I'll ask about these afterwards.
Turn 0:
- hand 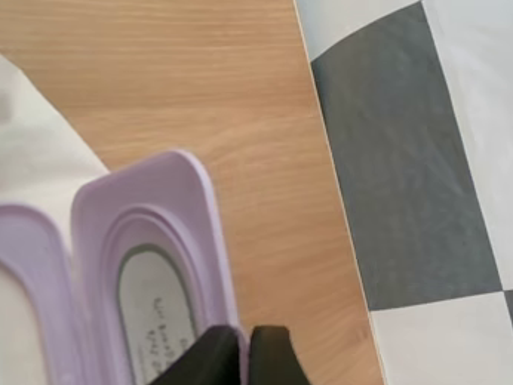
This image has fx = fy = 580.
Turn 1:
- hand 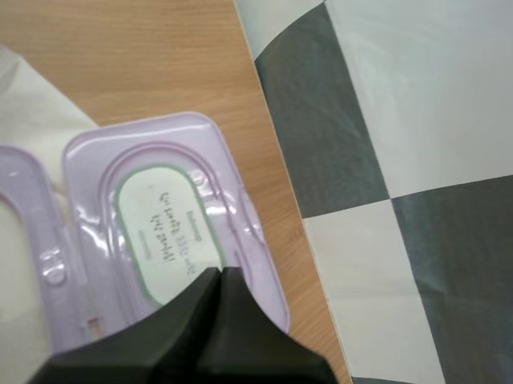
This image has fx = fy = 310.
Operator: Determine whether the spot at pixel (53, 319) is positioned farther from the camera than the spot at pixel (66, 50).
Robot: Nope
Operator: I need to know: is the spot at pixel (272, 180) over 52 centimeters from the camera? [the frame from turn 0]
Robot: Nope
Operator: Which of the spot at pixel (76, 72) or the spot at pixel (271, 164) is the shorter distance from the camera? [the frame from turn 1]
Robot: The spot at pixel (76, 72)
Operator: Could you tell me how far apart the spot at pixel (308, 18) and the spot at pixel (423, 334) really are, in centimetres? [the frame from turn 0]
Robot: Roughly 19.7 centimeters
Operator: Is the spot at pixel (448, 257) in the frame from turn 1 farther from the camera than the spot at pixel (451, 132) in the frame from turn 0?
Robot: Nope
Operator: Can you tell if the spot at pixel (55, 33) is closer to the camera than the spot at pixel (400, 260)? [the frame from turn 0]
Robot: Yep
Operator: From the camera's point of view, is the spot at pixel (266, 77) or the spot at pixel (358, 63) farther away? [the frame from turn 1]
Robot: The spot at pixel (266, 77)
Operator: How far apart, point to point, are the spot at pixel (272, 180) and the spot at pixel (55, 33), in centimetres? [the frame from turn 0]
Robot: Roughly 12.5 centimeters
